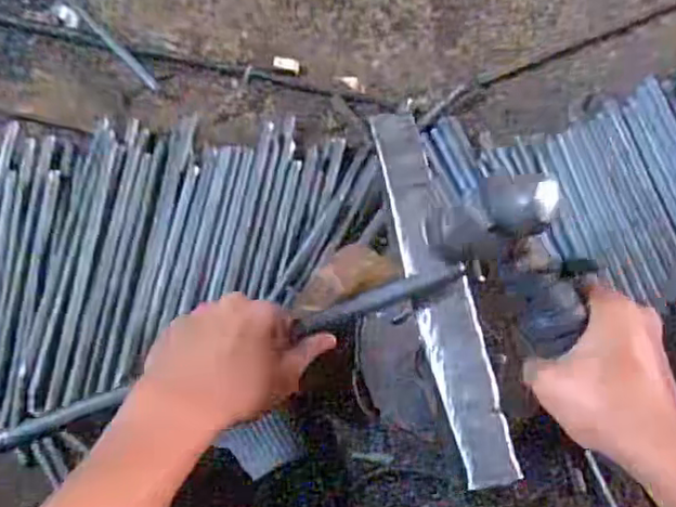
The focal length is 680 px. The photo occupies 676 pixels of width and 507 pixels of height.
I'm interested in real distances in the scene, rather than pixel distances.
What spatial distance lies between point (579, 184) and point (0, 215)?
734 mm

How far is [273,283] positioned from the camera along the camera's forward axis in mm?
864

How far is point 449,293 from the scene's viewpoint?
511 mm

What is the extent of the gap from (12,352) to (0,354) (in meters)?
0.02

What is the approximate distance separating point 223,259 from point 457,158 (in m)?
0.32

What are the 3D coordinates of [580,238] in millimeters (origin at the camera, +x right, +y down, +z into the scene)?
(293, -17, 792)

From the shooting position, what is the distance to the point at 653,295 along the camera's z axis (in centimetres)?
75.8

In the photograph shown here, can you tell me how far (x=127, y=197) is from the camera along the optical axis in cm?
91.0

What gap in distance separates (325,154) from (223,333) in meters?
0.51

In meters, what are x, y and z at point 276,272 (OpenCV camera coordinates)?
(-0.073, 0.027, 0.868)

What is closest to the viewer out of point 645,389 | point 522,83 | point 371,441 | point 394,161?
point 645,389

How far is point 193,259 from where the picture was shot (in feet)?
2.86

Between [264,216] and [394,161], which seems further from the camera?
[264,216]

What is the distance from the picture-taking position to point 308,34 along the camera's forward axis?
39.02 inches

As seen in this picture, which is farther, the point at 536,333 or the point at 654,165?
the point at 654,165

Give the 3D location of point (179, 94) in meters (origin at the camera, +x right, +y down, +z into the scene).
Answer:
(-0.204, -0.205, 0.969)

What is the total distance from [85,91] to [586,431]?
85.3 cm

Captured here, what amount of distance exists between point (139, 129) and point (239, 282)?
9.93 inches

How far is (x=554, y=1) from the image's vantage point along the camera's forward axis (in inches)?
38.17

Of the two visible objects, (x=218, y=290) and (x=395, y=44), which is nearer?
(x=218, y=290)

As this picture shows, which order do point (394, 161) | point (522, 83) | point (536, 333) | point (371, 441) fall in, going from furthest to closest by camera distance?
point (522, 83) > point (371, 441) > point (394, 161) > point (536, 333)

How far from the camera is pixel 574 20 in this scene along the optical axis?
95.9cm

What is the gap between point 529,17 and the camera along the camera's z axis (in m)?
0.96
